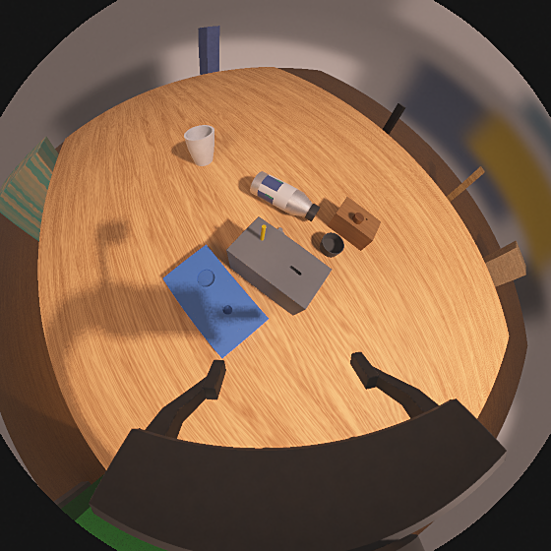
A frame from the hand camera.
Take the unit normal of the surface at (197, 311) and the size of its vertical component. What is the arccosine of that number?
0 deg.
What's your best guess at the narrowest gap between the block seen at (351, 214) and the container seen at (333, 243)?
1.7 cm.
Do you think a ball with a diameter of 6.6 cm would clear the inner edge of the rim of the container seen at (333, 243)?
Nope.
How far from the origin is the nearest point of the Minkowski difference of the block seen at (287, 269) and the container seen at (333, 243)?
4.8 cm.
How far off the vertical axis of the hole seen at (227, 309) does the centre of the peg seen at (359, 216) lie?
24.5 cm.
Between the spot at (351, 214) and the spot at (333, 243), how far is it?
5.9 cm.
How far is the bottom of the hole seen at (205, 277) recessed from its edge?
0.4 cm.
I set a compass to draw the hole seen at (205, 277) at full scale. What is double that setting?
2.6 cm.
